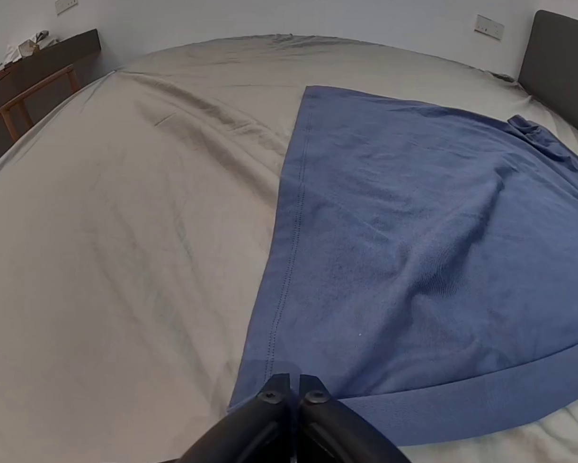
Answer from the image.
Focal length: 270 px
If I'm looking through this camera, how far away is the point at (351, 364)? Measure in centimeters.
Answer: 14.2 cm.
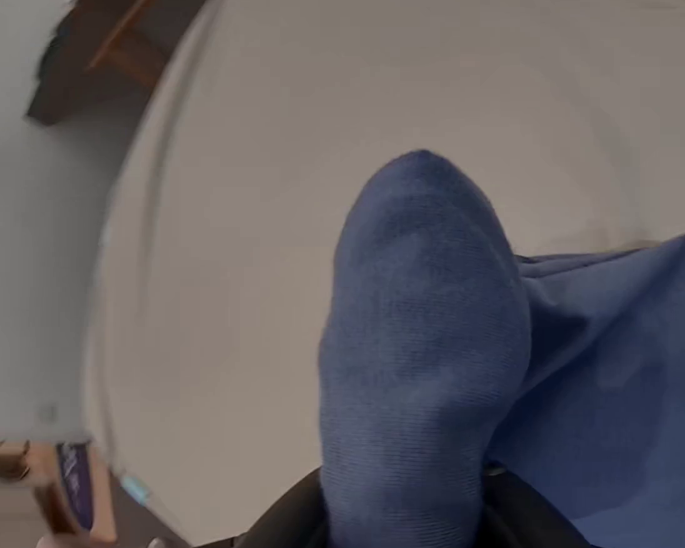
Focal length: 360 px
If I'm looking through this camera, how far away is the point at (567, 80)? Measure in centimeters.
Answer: 17.1 cm.
